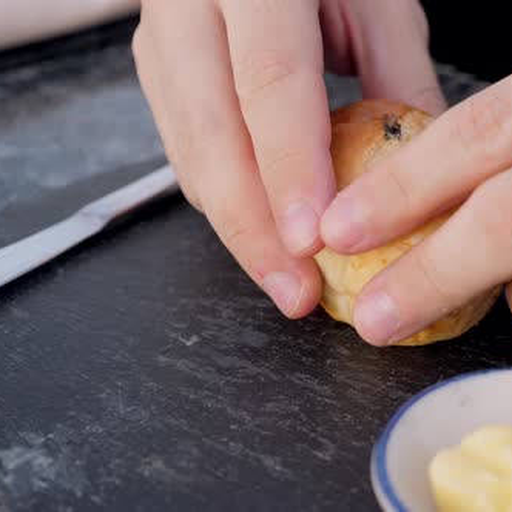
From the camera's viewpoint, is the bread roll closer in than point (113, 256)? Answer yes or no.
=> yes
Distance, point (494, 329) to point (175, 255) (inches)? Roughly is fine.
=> 4 in
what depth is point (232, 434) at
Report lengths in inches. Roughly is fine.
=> 13 in
